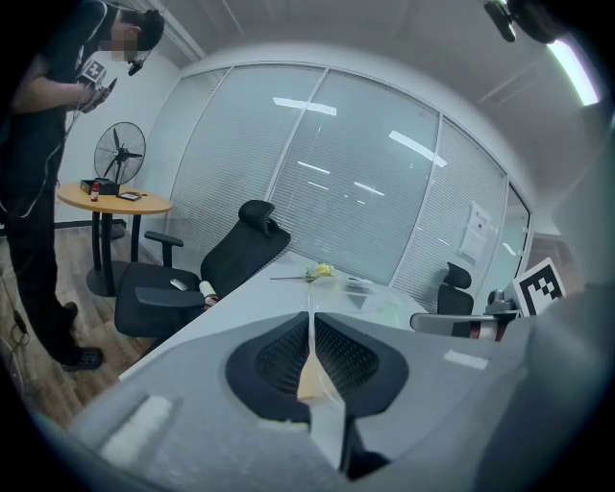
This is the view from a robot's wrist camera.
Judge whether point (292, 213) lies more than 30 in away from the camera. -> yes
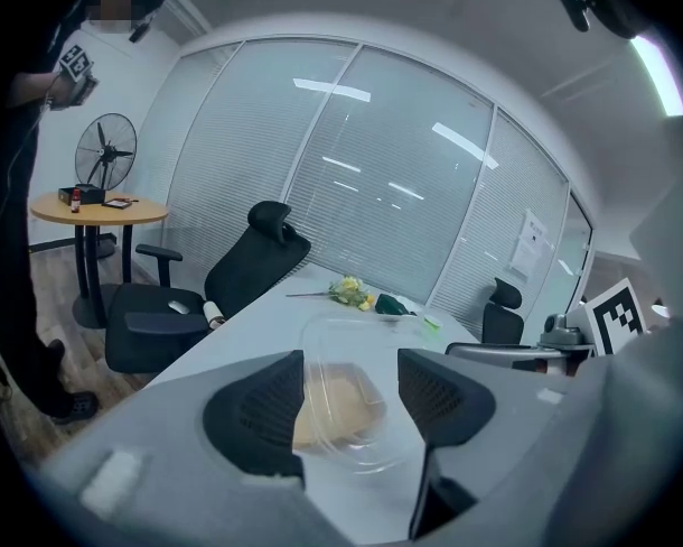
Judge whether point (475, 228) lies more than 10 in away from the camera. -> yes
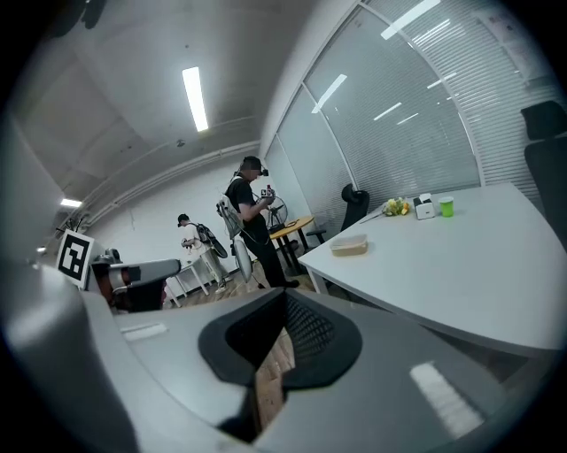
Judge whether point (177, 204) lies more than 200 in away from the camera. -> no
